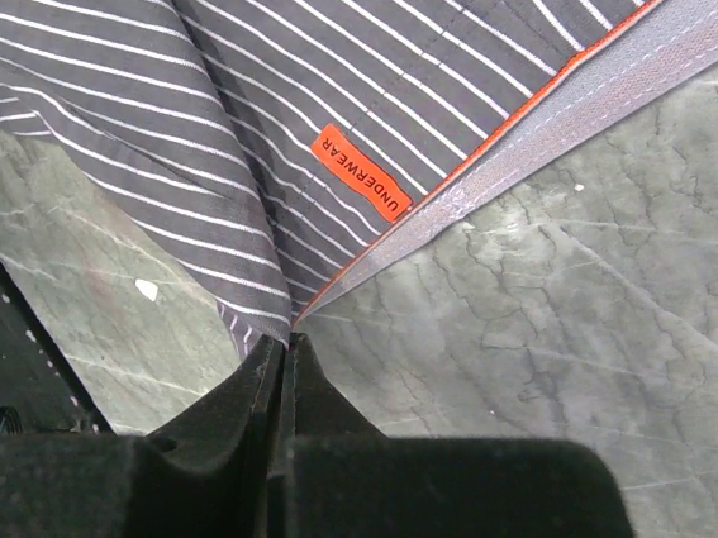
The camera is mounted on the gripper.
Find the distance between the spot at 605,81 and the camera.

0.123 m.

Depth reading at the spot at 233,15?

0.136 m.

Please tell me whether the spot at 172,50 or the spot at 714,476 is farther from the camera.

The spot at 714,476.

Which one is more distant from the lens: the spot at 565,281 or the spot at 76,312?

The spot at 76,312.

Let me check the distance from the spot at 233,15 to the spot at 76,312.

0.147 m.

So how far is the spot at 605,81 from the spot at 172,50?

0.103 m.

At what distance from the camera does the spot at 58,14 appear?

0.142 m.

